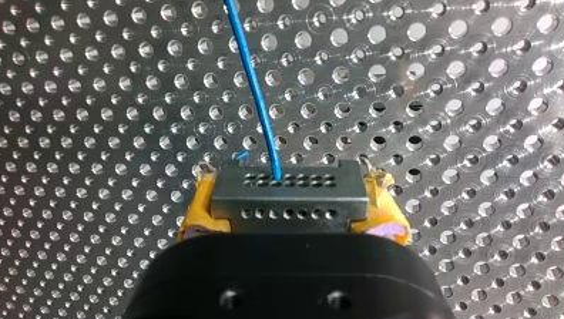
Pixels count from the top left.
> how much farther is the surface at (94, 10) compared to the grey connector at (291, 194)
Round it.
About 15 cm.
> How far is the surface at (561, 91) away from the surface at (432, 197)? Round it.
About 9 cm.
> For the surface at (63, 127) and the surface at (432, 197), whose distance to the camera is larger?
The surface at (63, 127).
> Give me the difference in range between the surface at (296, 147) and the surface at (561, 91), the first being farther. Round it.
About 5 cm.
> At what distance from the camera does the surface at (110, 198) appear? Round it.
About 33 cm.
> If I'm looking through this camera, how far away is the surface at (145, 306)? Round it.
About 7 cm.
